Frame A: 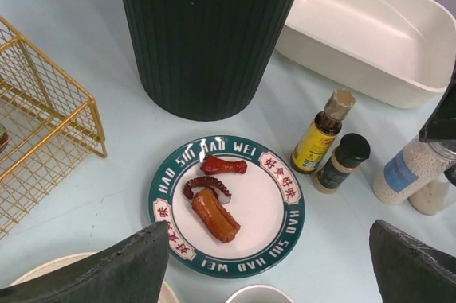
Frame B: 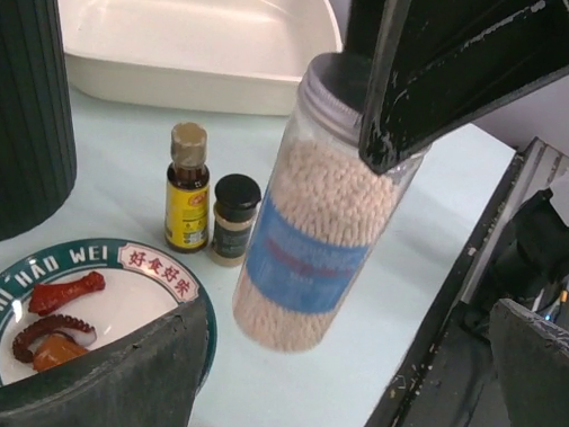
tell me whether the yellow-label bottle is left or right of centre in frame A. right
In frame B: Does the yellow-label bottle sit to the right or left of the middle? left
